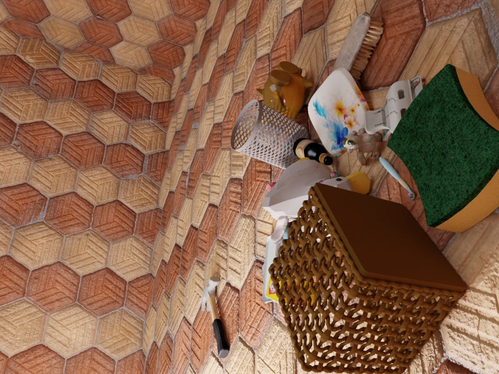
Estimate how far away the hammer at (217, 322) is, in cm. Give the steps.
Opposite edges: (210, 277), (221, 358)
True size across the view ≈ 29.3 cm
Apparent size = √((221 - 210)² + (358 - 277)²) = 82 px
Focal length ≈ 480 px
Distance from the camera = focal length × true size / apparent size = 480 × 29.3 / 82 = 171.5 cm
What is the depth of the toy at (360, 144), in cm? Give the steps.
Opposite edges: (342, 142), (382, 142)
True size across the view ≈ 9.0 cm
Apparent size = 382 - 342 = 40 px
Distance from the camera = focal length × true size / apparent size = 480 × 9.0 / 40 = 108.0 cm
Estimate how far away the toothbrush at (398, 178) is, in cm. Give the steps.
Opposite edges: (380, 156), (414, 199)
True size across the view ≈ 11.6 cm
Apparent size = √((414 - 380)² + (199 - 156)²) = 55 px
Distance from the camera = focal length × true size / apparent size = 480 × 11.6 / 55 = 101.2 cm
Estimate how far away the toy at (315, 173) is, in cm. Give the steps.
Opposite edges: (263, 207), (364, 172)
True size across the view ≈ 25.7 cm
Apparent size = √((364 - 263)² + (207 - 172)²) = 107 px
Distance from the camera = focal length × true size / apparent size = 480 × 25.7 / 107 = 115.3 cm
